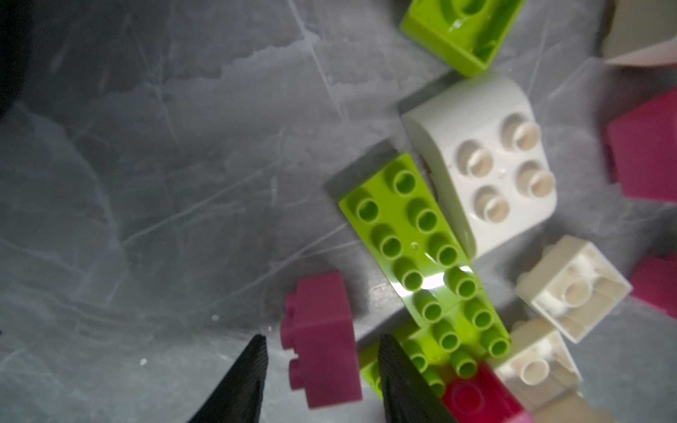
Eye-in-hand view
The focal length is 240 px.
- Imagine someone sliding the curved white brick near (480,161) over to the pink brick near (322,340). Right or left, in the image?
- left
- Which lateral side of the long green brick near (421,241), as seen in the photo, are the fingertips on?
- left
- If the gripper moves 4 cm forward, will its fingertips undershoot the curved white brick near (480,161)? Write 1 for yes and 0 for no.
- 0
